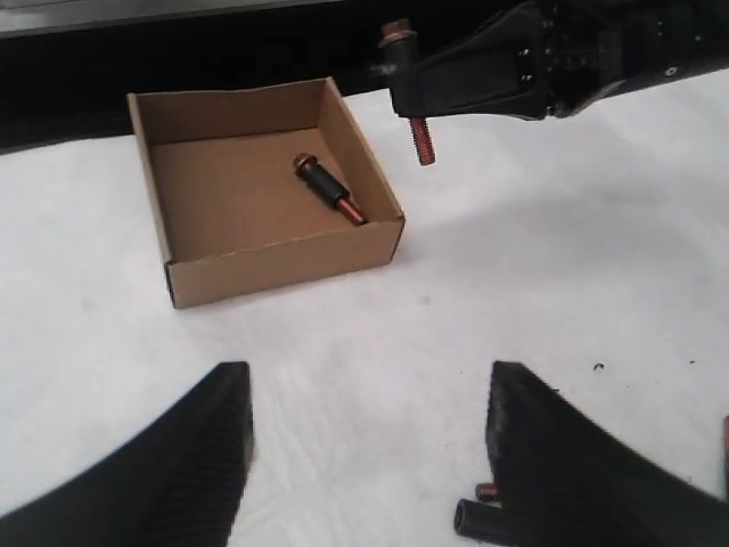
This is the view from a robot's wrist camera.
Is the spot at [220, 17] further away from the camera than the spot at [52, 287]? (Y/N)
Y
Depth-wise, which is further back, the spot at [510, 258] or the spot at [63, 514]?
Between the spot at [510, 258] and the spot at [63, 514], the greater distance from the camera belongs to the spot at [510, 258].
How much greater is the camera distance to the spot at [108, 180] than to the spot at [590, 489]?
With the spot at [590, 489] set to zero depth, the spot at [108, 180] sits at 33.1 cm.
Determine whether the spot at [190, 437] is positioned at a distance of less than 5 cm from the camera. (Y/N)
N
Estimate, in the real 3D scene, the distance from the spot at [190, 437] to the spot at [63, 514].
The 3D distance between the spot at [190, 437] and the spot at [63, 514] comes to 2.1 cm.
